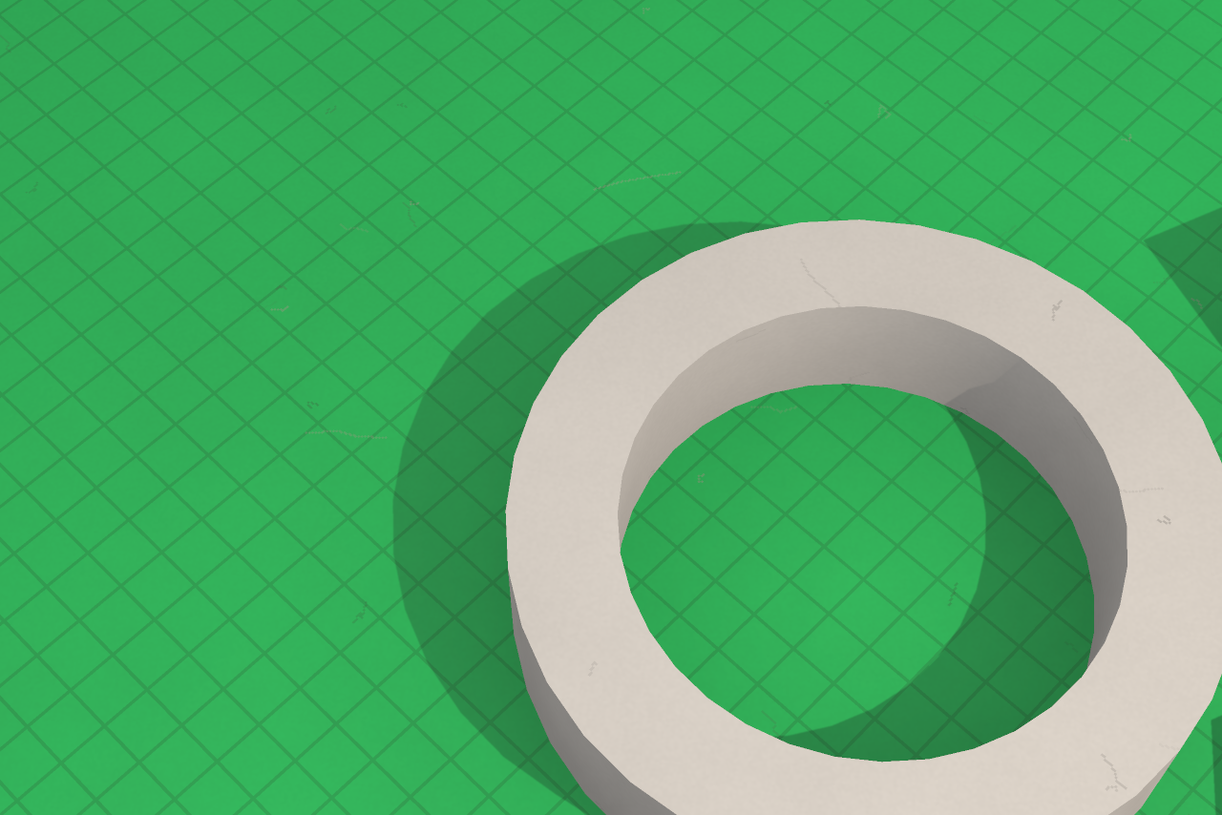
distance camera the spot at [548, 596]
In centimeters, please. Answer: I'd estimate 30.3 centimeters.
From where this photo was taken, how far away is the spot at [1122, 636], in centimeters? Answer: Around 30.1 centimeters.
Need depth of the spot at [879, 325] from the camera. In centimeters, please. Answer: It's 33.3 centimeters away.
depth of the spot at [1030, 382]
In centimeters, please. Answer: 32.7 centimeters or so.
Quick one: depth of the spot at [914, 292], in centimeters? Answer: About 33.0 centimeters from the camera.
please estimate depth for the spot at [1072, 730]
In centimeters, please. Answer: 29.3 centimeters or so.
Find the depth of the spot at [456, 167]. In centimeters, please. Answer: 37.2 centimeters, roughly.
